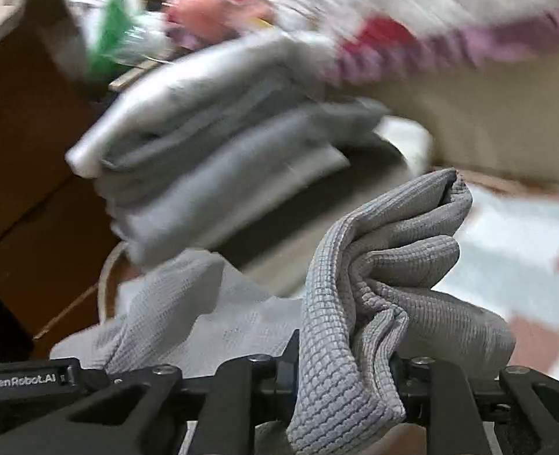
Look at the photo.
### Identify the one closer to the camera: the point at x=11, y=245 or the point at x=552, y=123. Tell me briefly.
That's the point at x=552, y=123.

### Identify the one closer to the camera: the point at x=472, y=110 or the point at x=77, y=284. Tell me briefly.
That's the point at x=472, y=110.

### Identify the one closer to the camera: the point at x=224, y=383 or the point at x=85, y=249. Tell me briefly.
That's the point at x=224, y=383.

